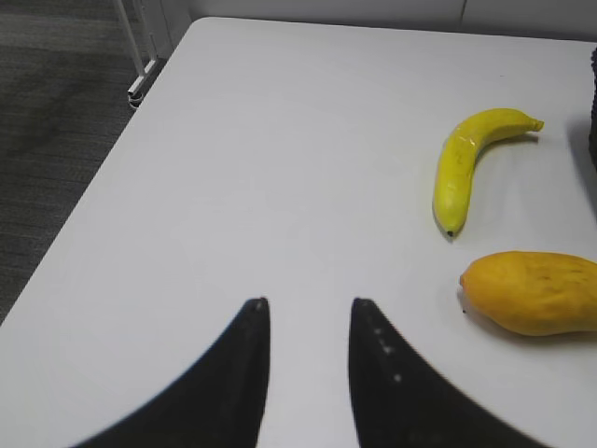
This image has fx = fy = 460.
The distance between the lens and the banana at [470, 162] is 0.40 meters.
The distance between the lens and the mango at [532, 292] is 0.30 meters.
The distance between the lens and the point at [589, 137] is 0.44 meters.
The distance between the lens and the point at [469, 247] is 0.38 meters.
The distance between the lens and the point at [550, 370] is 0.31 meters.
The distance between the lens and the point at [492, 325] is 0.34 meters.
